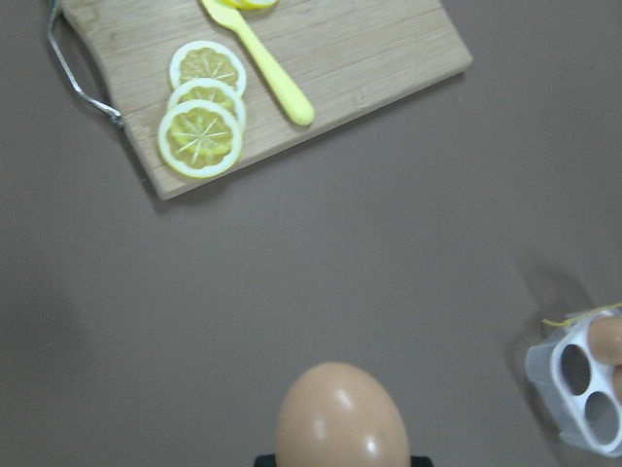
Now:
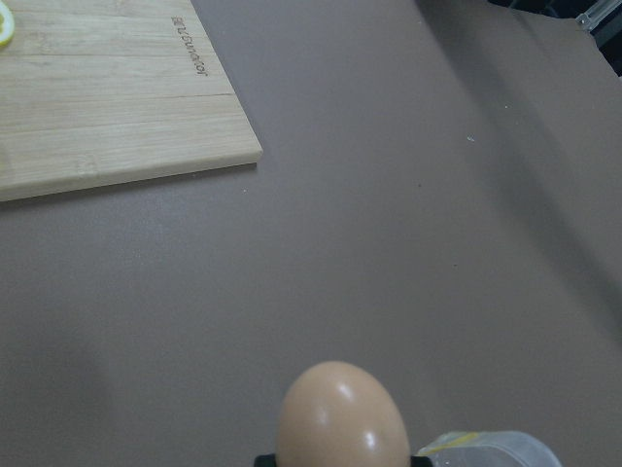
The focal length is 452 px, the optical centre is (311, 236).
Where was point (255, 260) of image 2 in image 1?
[480, 159]
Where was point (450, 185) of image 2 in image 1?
[618, 63]
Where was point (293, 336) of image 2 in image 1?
[517, 217]
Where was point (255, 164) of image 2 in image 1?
[463, 72]
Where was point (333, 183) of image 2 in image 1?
[524, 79]
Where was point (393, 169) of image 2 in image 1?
[569, 56]
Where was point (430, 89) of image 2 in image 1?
out of view
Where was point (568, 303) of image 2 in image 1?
out of view
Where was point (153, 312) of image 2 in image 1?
[424, 210]
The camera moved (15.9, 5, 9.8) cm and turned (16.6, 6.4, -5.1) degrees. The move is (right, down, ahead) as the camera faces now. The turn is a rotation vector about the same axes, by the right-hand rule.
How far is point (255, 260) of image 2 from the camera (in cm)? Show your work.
Match in image 1: (480, 159)
Lens distortion: small
Corrected for the turn = (480, 159) rotated by (-16.6, -6.4, 5.1) degrees = (424, 304)
Disparity in x = 424 - 255 = 169 px
Pixels from centre = 424 - 311 = 113 px
Depth = (focal length * move right - pixels from centre * move ahead) / disparity = (452 * 15.9 - 113 * 9.8) / 169 = (7186.8 - 1107.4) / 169 = 6079.4 / 169 = 36.0 cm
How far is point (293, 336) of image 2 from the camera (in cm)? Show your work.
Match in image 1: (517, 217)
Lens distortion: small
Corrected for the turn = (517, 217) rotated by (-16.6, -6.4, 5.1) degrees = (460, 365)
Disparity in x = 460 - 293 = 167 px
Pixels from centre = 460 - 311 = 149 px
Depth = (focal length * move right - pixels from centre * move ahead) / disparity = (452 * 15.9 - 149 * 9.8) / 167 = (7186.8 - 1460.2) / 167 = 5726.6 / 167 = 34.3 cm
